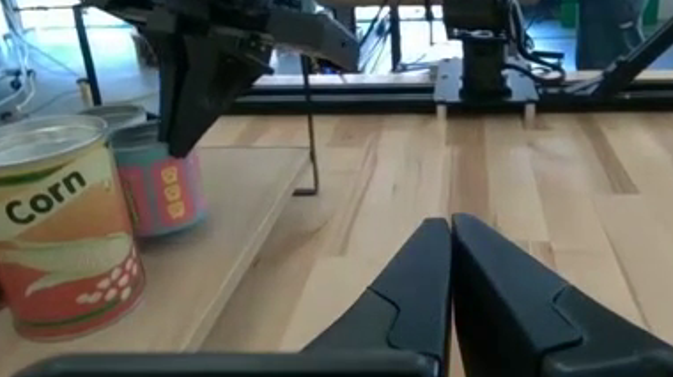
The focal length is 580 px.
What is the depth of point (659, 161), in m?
0.56
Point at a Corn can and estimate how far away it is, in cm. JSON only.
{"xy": [52, 250], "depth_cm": 27.6}
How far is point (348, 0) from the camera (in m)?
2.06
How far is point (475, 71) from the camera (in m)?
0.71
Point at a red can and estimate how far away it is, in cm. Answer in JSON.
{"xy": [158, 179], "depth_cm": 34.4}
